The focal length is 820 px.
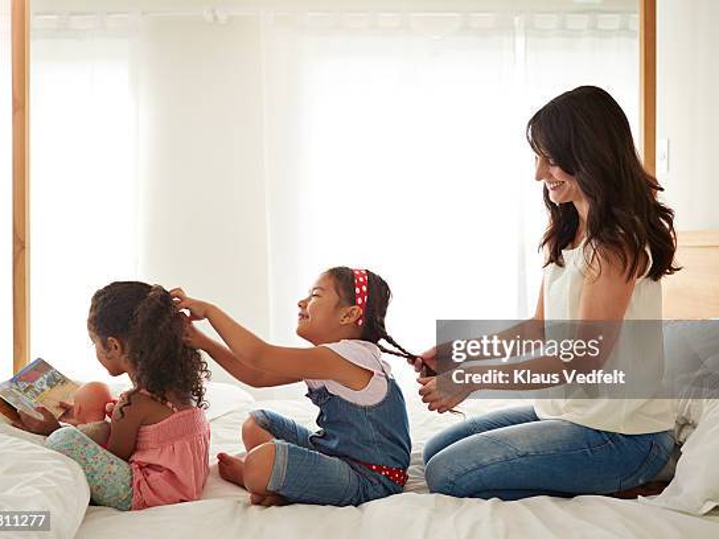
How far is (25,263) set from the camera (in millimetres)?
2937

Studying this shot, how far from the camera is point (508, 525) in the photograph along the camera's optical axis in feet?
4.41

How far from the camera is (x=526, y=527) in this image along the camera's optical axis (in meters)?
1.34

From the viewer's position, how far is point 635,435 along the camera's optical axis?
1.59 m

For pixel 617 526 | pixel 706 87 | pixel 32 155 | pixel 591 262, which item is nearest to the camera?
pixel 617 526

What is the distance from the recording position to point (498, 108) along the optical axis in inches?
143

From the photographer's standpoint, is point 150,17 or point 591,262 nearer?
point 591,262

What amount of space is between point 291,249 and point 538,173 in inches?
78.0

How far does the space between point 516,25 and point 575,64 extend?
313 millimetres

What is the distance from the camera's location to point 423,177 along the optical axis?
3608 mm

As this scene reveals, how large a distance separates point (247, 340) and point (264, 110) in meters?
2.18

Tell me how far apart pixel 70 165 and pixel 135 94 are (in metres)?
0.42

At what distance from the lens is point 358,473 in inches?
62.5

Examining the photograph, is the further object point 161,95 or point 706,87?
point 161,95

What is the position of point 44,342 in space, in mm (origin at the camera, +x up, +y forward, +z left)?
(-321, 3583, 1378)

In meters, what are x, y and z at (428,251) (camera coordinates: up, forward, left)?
(0.08, 3.61, -0.31)

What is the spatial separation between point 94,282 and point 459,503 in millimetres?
2528

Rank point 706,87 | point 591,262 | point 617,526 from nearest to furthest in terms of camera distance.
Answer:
point 617,526 < point 591,262 < point 706,87

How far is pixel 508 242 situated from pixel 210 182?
136 centimetres

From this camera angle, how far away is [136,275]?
3.63m

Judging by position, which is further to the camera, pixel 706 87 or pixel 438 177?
pixel 438 177

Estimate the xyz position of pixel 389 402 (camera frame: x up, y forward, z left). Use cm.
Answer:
(-27, 168, -6)

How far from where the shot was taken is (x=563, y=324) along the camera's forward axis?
172 cm
